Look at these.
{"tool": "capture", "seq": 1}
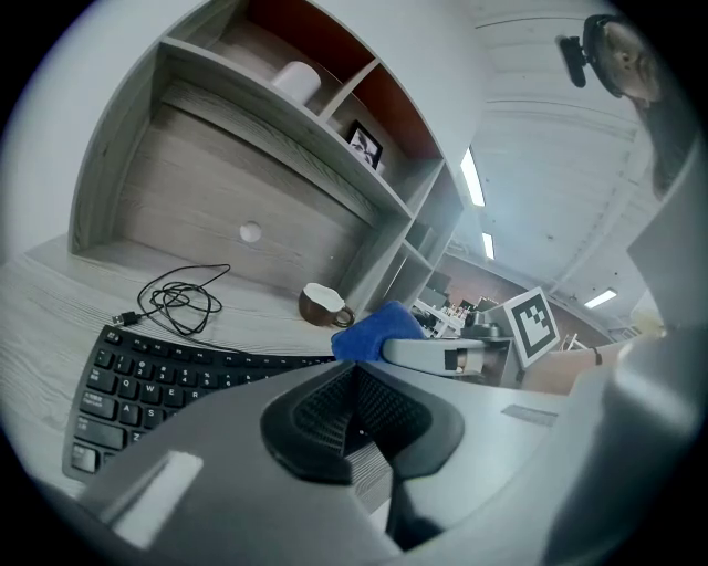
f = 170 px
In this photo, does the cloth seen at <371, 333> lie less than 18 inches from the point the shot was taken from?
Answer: Yes.
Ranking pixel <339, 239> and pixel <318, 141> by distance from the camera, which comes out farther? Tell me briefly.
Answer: The farther one is pixel <339, 239>.
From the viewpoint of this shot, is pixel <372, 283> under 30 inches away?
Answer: Yes.
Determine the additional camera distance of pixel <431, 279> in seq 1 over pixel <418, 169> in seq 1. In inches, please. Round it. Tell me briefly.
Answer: 93 inches farther.
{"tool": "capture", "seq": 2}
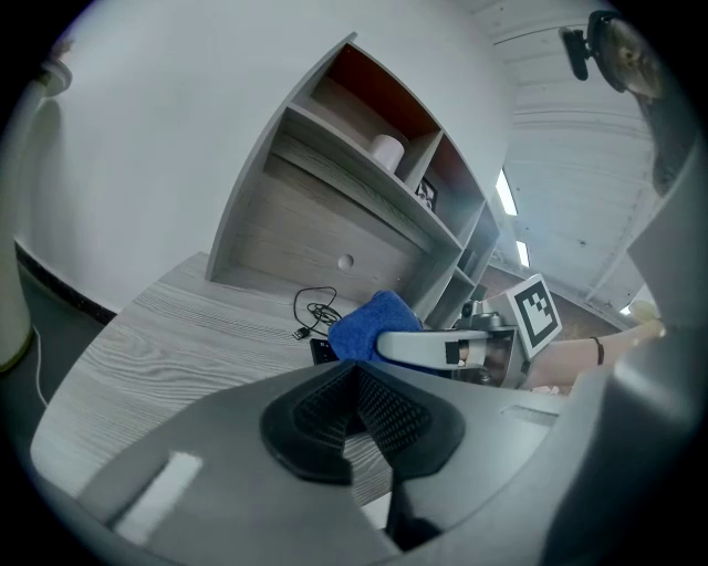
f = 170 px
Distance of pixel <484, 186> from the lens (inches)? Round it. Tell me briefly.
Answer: It's about 26 inches away.
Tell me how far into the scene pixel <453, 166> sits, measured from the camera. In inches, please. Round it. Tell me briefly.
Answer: 17 inches.
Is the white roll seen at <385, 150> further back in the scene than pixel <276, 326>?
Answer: Yes.
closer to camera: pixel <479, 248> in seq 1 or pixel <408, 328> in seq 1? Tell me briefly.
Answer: Looks like pixel <408, 328> in seq 1.
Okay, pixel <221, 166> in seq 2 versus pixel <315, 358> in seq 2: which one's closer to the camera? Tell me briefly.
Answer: Pretty sure it's pixel <315, 358> in seq 2.
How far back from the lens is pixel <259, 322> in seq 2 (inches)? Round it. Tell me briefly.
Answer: Depth: 9 inches.
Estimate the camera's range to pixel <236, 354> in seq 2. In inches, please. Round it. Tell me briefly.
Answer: Depth: 6 inches.
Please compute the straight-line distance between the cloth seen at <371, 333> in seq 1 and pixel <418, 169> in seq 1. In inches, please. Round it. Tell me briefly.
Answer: Roughly 20 inches in a straight line.
